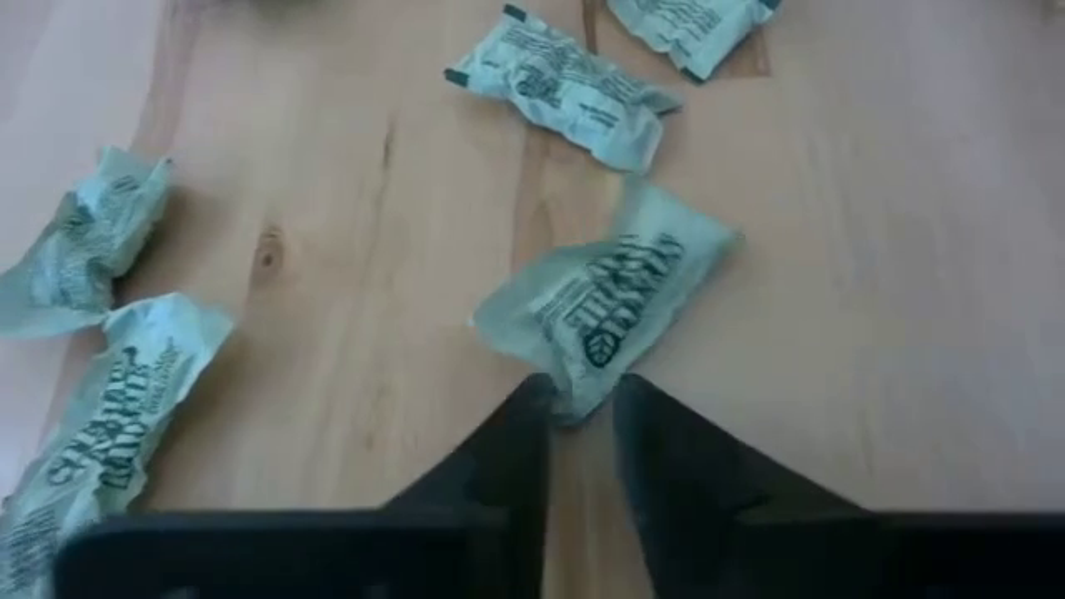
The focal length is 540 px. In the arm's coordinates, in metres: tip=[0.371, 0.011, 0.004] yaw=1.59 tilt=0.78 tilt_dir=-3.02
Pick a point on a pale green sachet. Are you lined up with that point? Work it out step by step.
Pale green sachet: at (530, 67)
Where the gripper would land if lowered straight down: (587, 398)
Offset right in the picture ≈ -0.010 m
Offset up in the picture ≈ 0.078 m
Picture right, in the arm's axes = (cos(yaw), sin(yaw)) = (cos(1.59), sin(1.59)) = (-0.019, 1.000)
Picture up, in the arm's axes = (-sin(yaw), cos(yaw)) = (-1.000, -0.019)
Move = offset right * picture right + offset up * picture up = -0.010 * (-0.019, 1.000) + 0.078 * (-1.000, -0.019) = (-0.078, -0.011) m
New position = tip + move = (0.371, 0.011) + (-0.078, -0.011) = (0.293, 0.000) m
Length of the move = sqrt((-0.078)^2 + (-0.011)^2) = 0.079 m
Lined up (within 0.02 m)? 0.079 >= 0.02, so no
